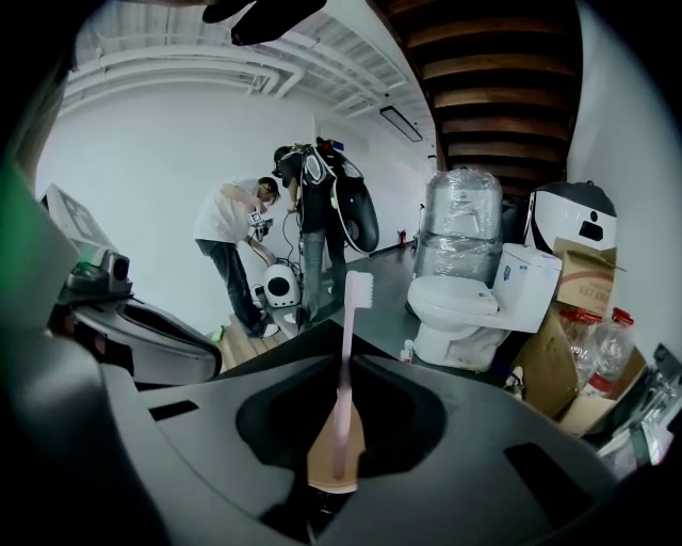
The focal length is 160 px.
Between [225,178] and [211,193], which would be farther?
[225,178]

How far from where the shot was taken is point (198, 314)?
4.200 feet

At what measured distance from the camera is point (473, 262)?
0.864m

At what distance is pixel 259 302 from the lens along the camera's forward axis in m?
1.520

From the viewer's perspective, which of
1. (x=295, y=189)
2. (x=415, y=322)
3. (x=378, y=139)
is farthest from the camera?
(x=378, y=139)

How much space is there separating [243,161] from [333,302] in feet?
5.624

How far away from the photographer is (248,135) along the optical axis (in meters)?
1.217

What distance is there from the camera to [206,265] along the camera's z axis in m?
1.258

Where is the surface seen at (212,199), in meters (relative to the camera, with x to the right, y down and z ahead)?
(-0.829, -0.474, 0.803)

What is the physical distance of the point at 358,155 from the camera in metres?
2.225

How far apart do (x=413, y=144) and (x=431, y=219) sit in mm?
3667

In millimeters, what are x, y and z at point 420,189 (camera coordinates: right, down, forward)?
(2105, -2342, 3880)

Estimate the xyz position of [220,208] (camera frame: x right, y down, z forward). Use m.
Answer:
(-0.777, -0.417, 0.829)

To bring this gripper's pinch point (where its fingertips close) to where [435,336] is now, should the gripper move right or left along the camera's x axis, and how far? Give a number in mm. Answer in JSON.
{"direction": "right", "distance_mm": 511}

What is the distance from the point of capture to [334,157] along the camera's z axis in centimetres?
88.7

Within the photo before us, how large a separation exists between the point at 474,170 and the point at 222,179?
206.7cm

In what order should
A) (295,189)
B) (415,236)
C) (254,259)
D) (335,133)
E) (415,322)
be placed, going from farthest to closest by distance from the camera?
(415,236)
(335,133)
(254,259)
(415,322)
(295,189)

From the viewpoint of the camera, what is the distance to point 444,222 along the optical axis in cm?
92.9

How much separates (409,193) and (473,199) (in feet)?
10.806

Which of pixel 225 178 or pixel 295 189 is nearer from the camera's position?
pixel 295 189

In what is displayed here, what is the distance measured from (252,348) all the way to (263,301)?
524 millimetres

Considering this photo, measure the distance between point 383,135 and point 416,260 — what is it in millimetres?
2766

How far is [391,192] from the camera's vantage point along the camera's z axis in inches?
120.21

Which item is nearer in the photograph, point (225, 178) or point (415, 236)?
point (225, 178)

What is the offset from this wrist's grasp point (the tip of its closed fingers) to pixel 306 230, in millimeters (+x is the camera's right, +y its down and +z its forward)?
(-247, -352, 959)

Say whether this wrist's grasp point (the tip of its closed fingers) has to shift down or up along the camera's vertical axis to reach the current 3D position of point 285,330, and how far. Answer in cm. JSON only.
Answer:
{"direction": "down", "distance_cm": 38.7}

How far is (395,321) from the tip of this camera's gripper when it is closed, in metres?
1.268
